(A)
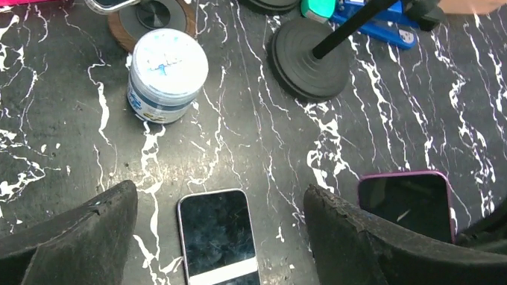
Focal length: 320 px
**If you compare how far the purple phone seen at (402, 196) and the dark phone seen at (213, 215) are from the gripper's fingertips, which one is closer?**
the dark phone

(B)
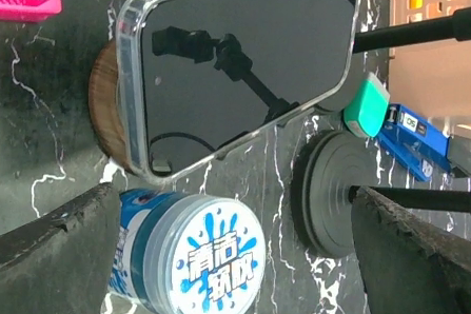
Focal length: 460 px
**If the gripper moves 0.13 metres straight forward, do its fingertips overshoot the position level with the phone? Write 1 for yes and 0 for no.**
1

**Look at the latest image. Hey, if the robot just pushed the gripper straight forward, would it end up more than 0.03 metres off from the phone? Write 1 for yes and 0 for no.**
0

